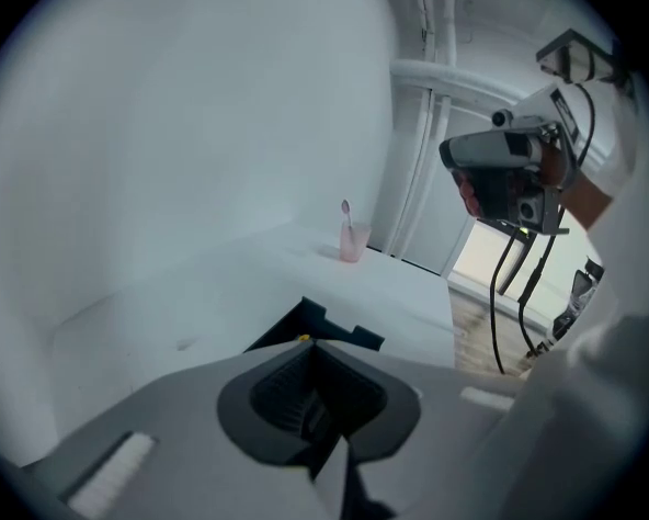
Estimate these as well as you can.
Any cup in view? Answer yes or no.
yes

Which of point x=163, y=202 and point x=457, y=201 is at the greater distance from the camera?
Point x=457, y=201 is the more distant one.

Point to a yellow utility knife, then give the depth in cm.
I can't spot any yellow utility knife.

